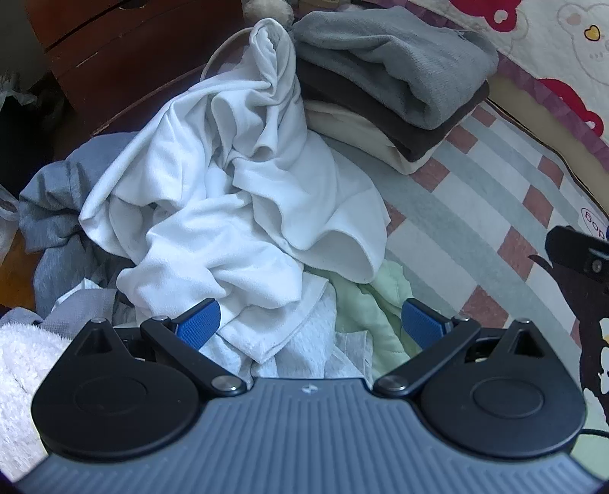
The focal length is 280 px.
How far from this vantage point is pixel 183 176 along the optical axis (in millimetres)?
260

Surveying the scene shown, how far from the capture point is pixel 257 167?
314 millimetres

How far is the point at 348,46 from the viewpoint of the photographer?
28.3cm

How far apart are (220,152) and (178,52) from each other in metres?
0.367

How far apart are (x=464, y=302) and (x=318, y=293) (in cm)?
19.5

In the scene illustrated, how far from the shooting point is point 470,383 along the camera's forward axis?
0.055 m

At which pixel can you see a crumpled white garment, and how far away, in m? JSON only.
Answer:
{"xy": [228, 213], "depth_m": 0.284}

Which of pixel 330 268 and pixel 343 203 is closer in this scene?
pixel 330 268

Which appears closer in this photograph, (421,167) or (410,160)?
(410,160)

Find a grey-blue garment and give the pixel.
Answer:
(50, 205)

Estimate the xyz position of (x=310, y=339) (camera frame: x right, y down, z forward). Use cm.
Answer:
(0.2, 9.7, 27.1)

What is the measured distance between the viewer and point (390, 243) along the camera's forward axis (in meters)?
0.353

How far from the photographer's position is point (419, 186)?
1.269 ft

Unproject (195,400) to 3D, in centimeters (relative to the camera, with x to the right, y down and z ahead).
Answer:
(-2.5, 3.5, 5.2)

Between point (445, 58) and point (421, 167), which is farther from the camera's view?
point (421, 167)

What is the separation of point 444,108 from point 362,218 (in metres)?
0.172

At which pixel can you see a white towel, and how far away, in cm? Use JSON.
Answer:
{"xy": [311, 342], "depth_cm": 27.0}

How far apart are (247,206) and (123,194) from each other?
0.153 meters

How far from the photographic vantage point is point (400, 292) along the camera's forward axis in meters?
0.327

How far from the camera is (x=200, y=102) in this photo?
276 mm
